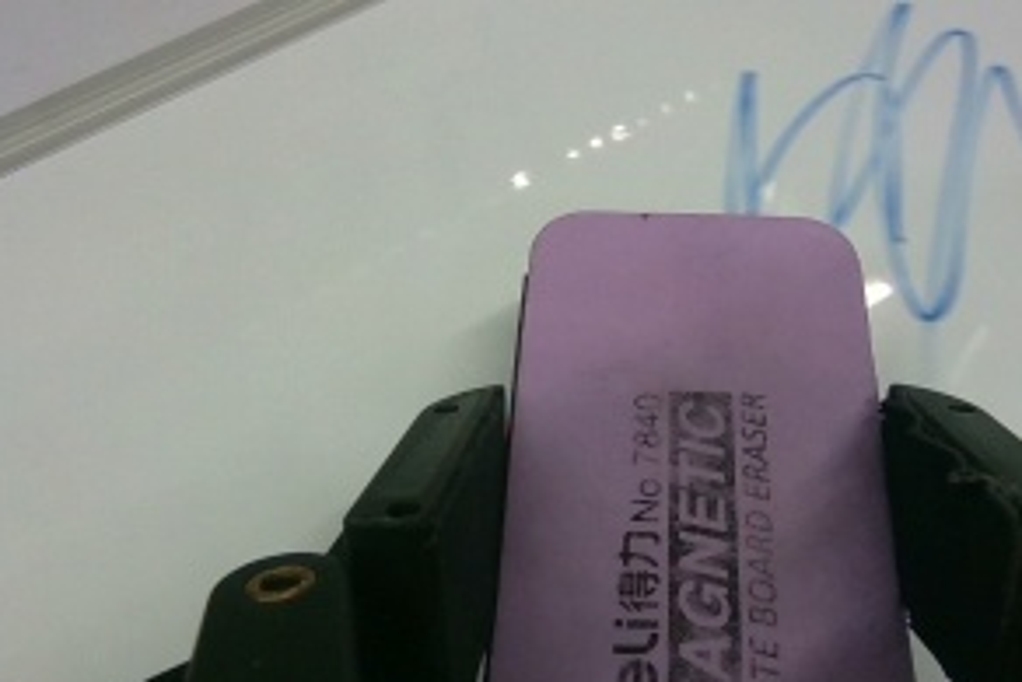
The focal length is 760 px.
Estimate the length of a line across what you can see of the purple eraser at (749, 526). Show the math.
Real size: about 4.3 cm
Edge pixels: (509, 526), (887, 526)
Size in pixels = 887 - 509 = 378 px
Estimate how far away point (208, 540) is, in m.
0.13
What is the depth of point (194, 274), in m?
0.16
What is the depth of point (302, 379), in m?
0.14
